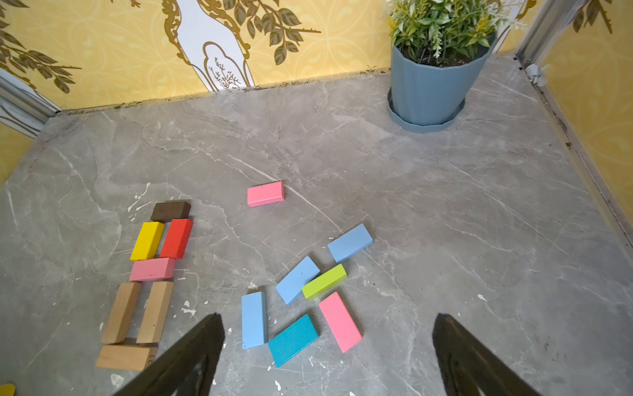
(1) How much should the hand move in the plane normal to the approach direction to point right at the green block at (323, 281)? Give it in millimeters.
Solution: The alignment correction needed for the green block at (323, 281) in the gripper's own frame is 1mm to the left and 136mm down.
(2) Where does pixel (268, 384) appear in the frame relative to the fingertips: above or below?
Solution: Pixel (268, 384) appears below the fingertips in the frame.
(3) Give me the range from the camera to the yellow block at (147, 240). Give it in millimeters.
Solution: Its depth is about 366mm.
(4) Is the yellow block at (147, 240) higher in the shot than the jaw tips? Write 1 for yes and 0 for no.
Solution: 1.
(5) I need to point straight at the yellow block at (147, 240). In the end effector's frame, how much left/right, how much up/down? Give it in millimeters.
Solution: The alignment correction needed for the yellow block at (147, 240) in the gripper's frame is 292mm to the left and 132mm down.
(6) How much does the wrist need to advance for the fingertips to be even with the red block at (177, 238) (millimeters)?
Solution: 231mm forward.
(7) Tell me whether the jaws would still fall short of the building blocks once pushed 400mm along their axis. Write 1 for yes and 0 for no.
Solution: 0
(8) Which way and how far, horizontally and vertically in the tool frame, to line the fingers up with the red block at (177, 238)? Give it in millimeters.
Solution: To line the gripper up with the red block at (177, 238) in its own frame, it should move 238mm to the left and 126mm down.
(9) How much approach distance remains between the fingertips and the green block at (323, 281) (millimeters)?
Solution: Approx. 158mm.
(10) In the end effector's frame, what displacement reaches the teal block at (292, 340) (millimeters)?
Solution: I'd say 40mm to the left, 189mm down and 116mm forward.
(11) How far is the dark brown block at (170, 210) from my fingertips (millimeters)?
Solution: Estimated at 396mm.
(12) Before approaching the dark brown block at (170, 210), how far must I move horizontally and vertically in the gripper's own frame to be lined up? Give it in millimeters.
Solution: The in-plane displacement from the gripper axis to the dark brown block at (170, 210) amounts to 268mm to the left and 101mm down.
